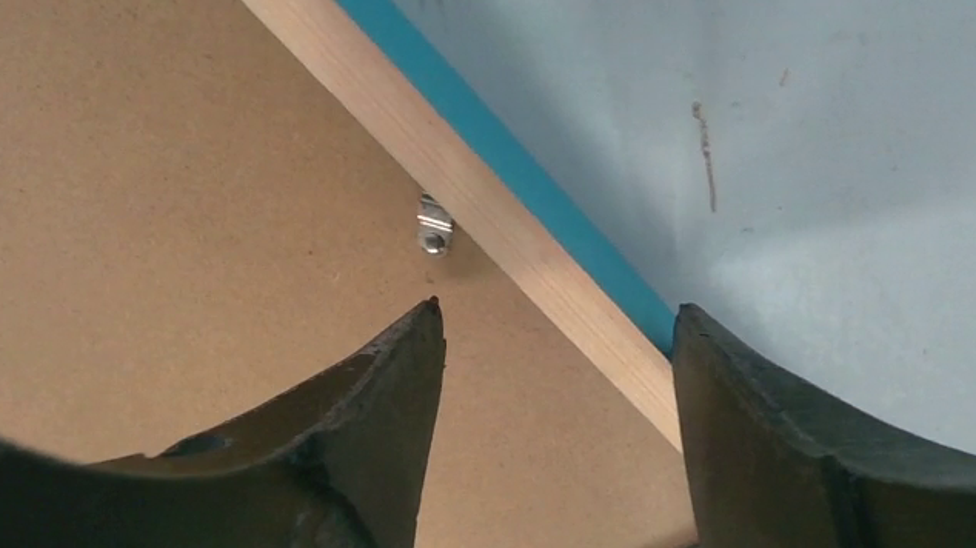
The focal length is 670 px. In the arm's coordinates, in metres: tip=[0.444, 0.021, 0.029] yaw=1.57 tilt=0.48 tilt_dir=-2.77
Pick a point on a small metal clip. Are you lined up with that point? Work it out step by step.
Small metal clip: at (436, 243)
Going straight down, the gripper lands at: (556, 313)
Error right in the picture ~ -0.033 m
Error up in the picture ~ 0.008 m
Picture right, in the arm's axes = (cos(yaw), sin(yaw)) = (cos(1.57), sin(1.57)) = (0.001, 1.000)
Picture up, in the arm's axes = (-sin(yaw), cos(yaw)) = (-1.000, 0.001)
Move = error right * picture right + error up * picture up = -0.033 * (0.001, 1.000) + 0.008 * (-1.000, 0.001) = (-0.008, -0.033) m
Goal = tip + move = (0.444, 0.021) + (-0.008, -0.033) = (0.436, -0.012) m
Length of the move = sqrt((-0.008)**2 + (-0.033)**2) = 0.034 m
Lined up (within 0.02 m)? 0.034 >= 0.02, so no
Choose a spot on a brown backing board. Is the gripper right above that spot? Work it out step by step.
Brown backing board: at (160, 228)
Going straight down, the gripper lands at: (556, 313)
Error right in the picture ~ -0.110 m
Error up in the picture ~ 0.006 m
Picture right, in the arm's axes = (cos(yaw), sin(yaw)) = (cos(1.57), sin(1.57)) = (0.001, 1.000)
Picture up, in the arm's axes = (-sin(yaw), cos(yaw)) = (-1.000, 0.001)
Move = error right * picture right + error up * picture up = -0.110 * (0.001, 1.000) + 0.006 * (-1.000, 0.001) = (-0.006, -0.110) m
Goal = tip + move = (0.444, 0.021) + (-0.006, -0.110) = (0.438, -0.089) m
Length of the move = sqrt((-0.006)**2 + (-0.110)**2) = 0.110 m
Lined up (within 0.02 m)? 0.110 >= 0.02, so no
